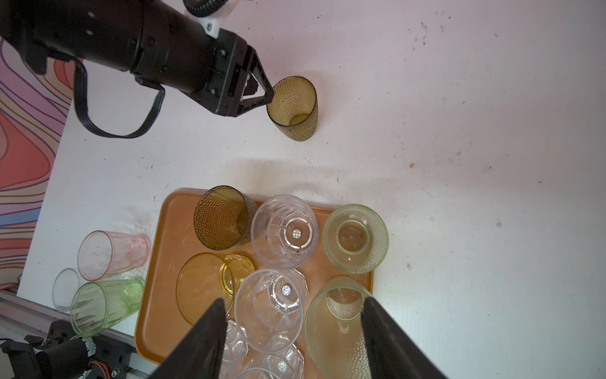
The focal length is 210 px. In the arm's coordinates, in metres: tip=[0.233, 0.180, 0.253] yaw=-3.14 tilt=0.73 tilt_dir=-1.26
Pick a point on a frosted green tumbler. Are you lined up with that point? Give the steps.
Frosted green tumbler: pixel (106, 300)
Going straight down, the gripper lands at: (329, 261)
Gap right in the image ≈ -0.333 m
Gap up in the image ≈ -0.054 m
Image right, in the arm's axes = (cos(yaw), sin(yaw)) = (cos(-3.14), sin(-3.14)) = (-1.000, -0.002)
Image up, in the arm's axes = (-sin(yaw), cos(yaw)) = (0.002, -1.000)
Move = gap right · image right + gap up · image up = -0.333 · (-1.000, -0.002) + (-0.054) · (0.002, -1.000) = (0.333, 0.055) m
Goal = tip + move = (0.233, 0.180) + (0.333, 0.055) = (0.566, 0.235) m
Length of the move = √(0.333² + 0.055²) = 0.338 m
Lined up (within 0.02 m)? 0.338 ≥ 0.02, so no
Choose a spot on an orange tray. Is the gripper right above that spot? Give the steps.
Orange tray: pixel (163, 327)
Going straight down, the gripper lands at: (329, 261)
Gap right in the image ≈ -0.291 m
Gap up in the image ≈ -0.108 m
Image right, in the arm's axes = (cos(yaw), sin(yaw)) = (cos(-3.14), sin(-3.14)) = (-1.000, -0.002)
Image up, in the arm's axes = (-sin(yaw), cos(yaw)) = (0.002, -1.000)
Move = gap right · image right + gap up · image up = -0.291 · (-1.000, -0.002) + (-0.108) · (0.002, -1.000) = (0.291, 0.109) m
Goal = tip + move = (0.233, 0.180) + (0.291, 0.109) = (0.524, 0.289) m
Length of the move = √(0.291² + 0.109²) = 0.311 m
Lined up (within 0.02 m)? 0.311 ≥ 0.02, so no
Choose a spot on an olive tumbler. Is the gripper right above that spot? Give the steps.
Olive tumbler: pixel (293, 107)
Going straight down, the gripper lands at: (329, 261)
Gap right in the image ≈ -0.047 m
Gap up in the image ≈ 0.230 m
Image right, in the arm's axes = (cos(yaw), sin(yaw)) = (cos(-3.14), sin(-3.14)) = (-1.000, -0.002)
Image up, in the arm's axes = (-sin(yaw), cos(yaw)) = (0.002, -1.000)
Move = gap right · image right + gap up · image up = -0.047 · (-1.000, -0.002) + 0.230 · (0.002, -1.000) = (0.047, -0.230) m
Goal = tip + move = (0.233, 0.180) + (0.047, -0.230) = (0.280, -0.050) m
Length of the move = √(0.047² + (-0.230)²) = 0.235 m
Lined up (within 0.02 m)? 0.235 ≥ 0.02, so no
